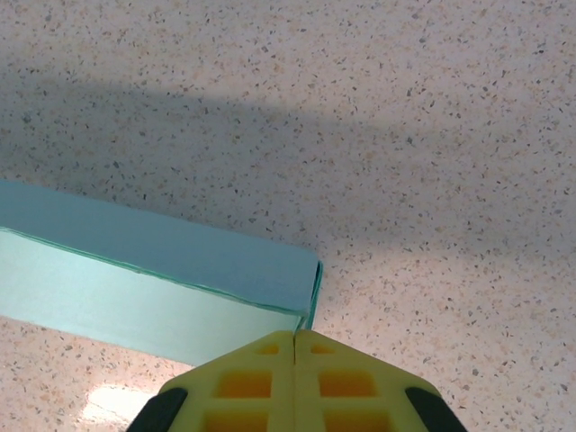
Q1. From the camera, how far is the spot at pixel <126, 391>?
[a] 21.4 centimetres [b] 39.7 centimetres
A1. [a] 21.4 centimetres

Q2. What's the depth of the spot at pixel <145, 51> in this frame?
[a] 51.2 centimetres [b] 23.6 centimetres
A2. [b] 23.6 centimetres

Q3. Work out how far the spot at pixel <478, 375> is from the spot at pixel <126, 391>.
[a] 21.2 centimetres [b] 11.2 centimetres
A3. [a] 21.2 centimetres

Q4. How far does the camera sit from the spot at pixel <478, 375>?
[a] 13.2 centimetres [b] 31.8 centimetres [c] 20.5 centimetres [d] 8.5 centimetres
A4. [c] 20.5 centimetres

